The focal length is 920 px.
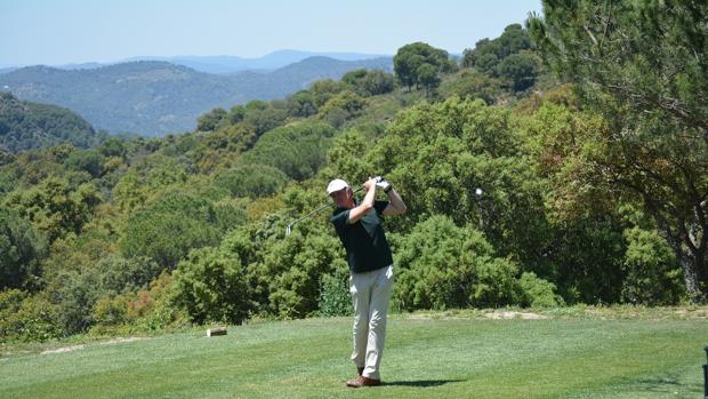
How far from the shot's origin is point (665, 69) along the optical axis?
17.2 m

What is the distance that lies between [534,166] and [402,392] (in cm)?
3026

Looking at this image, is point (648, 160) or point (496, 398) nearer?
point (496, 398)

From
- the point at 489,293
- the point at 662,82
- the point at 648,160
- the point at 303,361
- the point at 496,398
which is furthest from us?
the point at 489,293

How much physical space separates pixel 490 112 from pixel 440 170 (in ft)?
15.1

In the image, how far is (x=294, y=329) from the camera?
19141mm

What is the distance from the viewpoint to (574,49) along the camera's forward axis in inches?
753

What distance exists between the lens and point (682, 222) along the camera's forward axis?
30.4 metres

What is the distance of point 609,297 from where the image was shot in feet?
139

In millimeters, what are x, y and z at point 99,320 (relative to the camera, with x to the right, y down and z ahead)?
(-18059, 8604, 65188)

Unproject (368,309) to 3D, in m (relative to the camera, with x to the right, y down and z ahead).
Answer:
(0.17, 1.34, 11.20)

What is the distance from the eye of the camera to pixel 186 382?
40.5ft

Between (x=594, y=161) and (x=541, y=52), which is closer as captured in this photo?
(x=541, y=52)

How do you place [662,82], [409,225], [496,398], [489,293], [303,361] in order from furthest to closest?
[409,225]
[489,293]
[662,82]
[303,361]
[496,398]

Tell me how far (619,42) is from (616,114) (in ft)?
9.38

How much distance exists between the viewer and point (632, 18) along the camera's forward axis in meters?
17.5

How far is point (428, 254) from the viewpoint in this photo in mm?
37156

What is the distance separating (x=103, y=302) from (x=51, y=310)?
365 cm

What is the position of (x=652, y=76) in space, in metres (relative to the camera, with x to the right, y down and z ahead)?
(5.68, -2.34, 17.44)

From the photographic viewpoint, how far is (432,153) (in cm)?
4259

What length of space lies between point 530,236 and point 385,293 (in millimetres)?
31847

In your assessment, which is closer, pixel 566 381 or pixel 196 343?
pixel 566 381

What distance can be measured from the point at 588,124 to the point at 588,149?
2.08 meters
